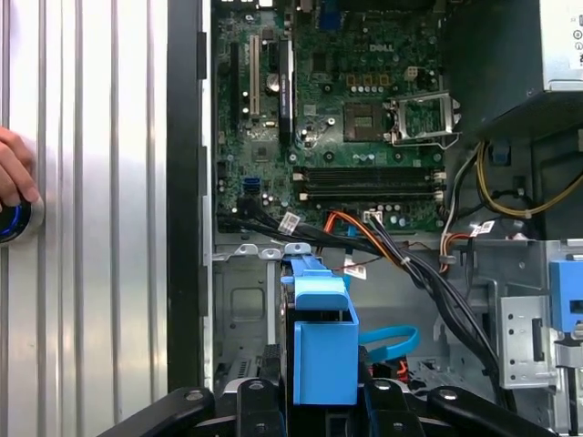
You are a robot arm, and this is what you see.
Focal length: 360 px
Prompt: I want to know how far point (136, 97) is from the camera. Reply in plain English.
Response: Looks like 0.403 m.

Prompt: I want to know how far point (541, 394) is from the camera. Reply in plain English.
Response: Looks like 0.249 m.

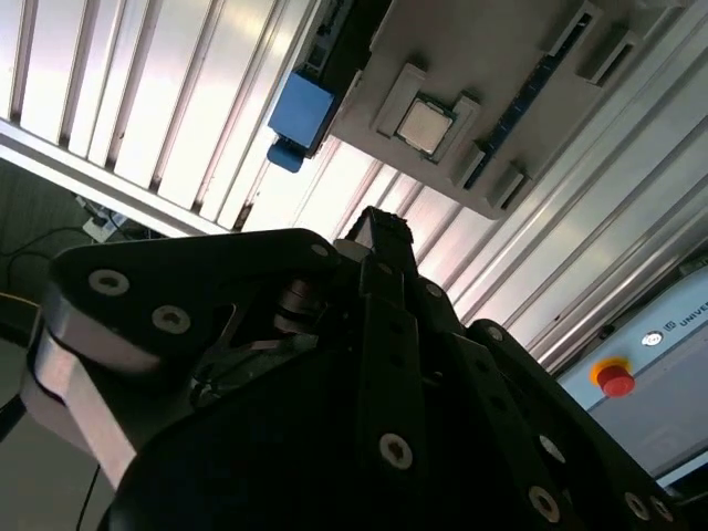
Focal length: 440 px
Prompt: I want to know how far the disk seen at (301, 111) is from the camera. Reply in plain English.
Response: Looks like 0.190 m.

Prompt: I want to know how far point (245, 180) is from the camera. Reply in plain English.
Response: Looks like 0.380 m.

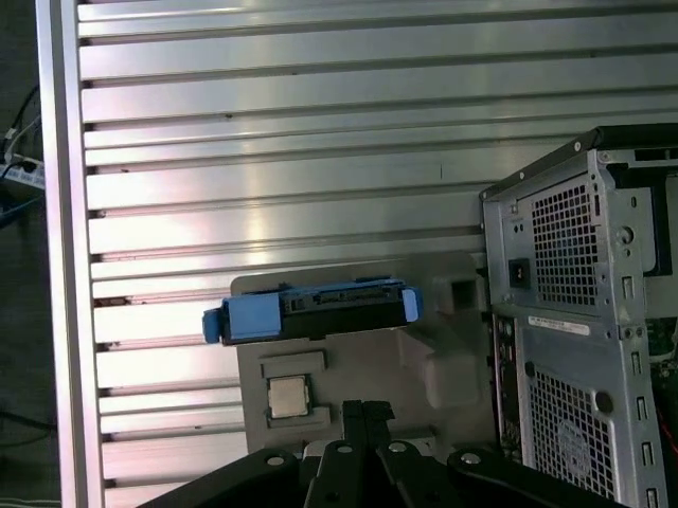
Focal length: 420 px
Prompt: I want to know how far the disk seen at (313, 309) is from the camera. Reply in plain English.
Response: Looks like 0.222 m.

Prompt: I want to know how far the small square chip seen at (285, 396) is from the camera. Reply in plain English.
Response: Looks like 0.357 m.

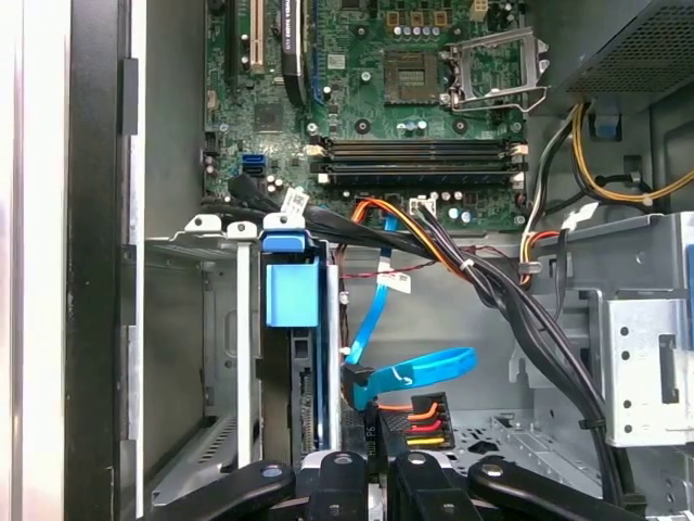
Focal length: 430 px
Prompt: I want to know how far the grey drive cage seen at (221, 327) is from the camera. Reply in plain English.
Response: Looks like 0.332 m.

Prompt: I want to know how far point (239, 335) is from the camera. Reply in plain English.
Response: Looks like 0.182 m.

